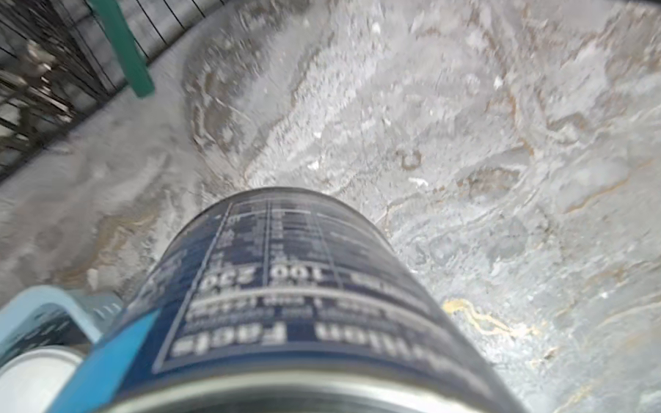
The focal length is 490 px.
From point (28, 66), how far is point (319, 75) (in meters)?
0.185

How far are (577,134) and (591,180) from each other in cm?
2.9

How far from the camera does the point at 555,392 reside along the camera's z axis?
324mm

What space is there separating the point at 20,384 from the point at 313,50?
9.50 inches

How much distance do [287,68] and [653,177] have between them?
243 mm

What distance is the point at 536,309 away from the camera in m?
0.326

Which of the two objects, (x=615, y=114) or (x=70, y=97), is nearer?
(x=70, y=97)

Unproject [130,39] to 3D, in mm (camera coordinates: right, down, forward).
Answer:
(-98, -76, 230)

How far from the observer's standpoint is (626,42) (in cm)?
33.8

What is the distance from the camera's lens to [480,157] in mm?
327

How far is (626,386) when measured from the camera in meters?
0.328

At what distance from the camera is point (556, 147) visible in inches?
13.04

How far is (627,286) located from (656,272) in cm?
2.0

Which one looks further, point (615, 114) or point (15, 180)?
point (615, 114)

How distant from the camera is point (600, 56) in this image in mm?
336

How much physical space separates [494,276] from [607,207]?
0.275 ft

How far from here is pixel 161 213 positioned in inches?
12.12

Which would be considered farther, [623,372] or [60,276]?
[623,372]

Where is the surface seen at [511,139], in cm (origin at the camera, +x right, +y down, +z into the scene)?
(11.4, -4.1, 32.9)

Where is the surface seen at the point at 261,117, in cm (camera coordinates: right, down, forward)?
(-4.6, -5.4, 31.6)

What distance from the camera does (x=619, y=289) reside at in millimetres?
331
